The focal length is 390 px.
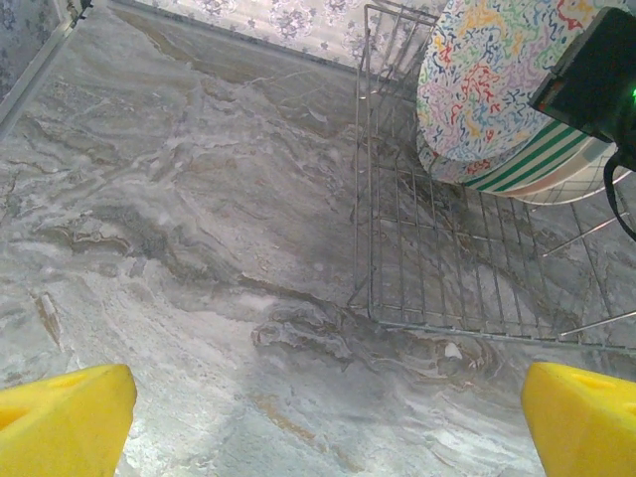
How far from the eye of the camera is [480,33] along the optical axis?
0.425 metres

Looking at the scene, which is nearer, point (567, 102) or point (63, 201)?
point (567, 102)

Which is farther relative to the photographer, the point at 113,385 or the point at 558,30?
the point at 558,30

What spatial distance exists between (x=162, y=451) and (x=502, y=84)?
47.6 centimetres

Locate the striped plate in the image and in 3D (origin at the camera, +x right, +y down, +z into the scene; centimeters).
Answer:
[537, 164], at (24.6, -8.6, 44.4)

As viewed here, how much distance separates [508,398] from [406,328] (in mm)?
140

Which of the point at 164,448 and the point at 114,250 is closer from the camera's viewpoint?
the point at 164,448

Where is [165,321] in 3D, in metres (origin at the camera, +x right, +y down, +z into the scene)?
(-0.150, 0.079, 0.371)

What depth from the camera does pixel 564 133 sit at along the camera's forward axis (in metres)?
0.425

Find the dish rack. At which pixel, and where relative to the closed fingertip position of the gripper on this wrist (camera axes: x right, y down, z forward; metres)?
(447, 258), offset (0.159, -0.010, 0.408)

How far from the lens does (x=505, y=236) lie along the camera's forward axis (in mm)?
547

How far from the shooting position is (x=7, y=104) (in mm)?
438

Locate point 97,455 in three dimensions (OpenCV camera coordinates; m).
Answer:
(-0.047, 0.045, 0.080)

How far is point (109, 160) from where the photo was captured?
434mm

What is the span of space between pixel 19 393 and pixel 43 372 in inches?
12.48

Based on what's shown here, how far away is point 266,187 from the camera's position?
18.72 inches

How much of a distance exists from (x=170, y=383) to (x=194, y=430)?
1.83 inches

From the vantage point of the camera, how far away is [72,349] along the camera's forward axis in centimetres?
33.8

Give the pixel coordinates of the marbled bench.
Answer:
(179,199)

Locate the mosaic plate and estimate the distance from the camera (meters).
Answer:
[497, 79], 0.411 meters

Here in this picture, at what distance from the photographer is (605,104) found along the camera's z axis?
23.9cm
